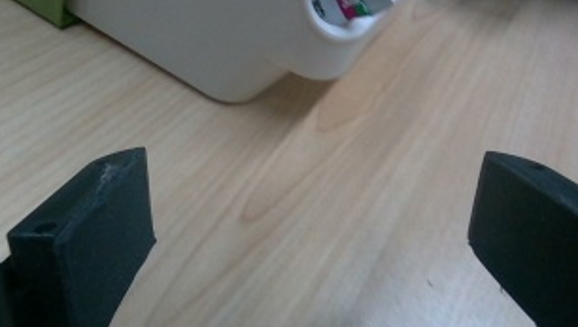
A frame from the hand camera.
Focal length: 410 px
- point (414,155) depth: 184 millimeters
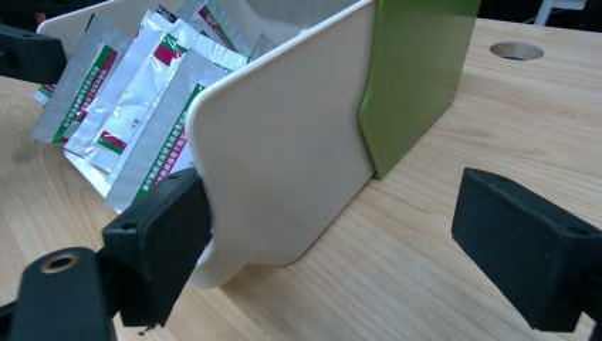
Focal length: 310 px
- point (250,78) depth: 81 millimeters
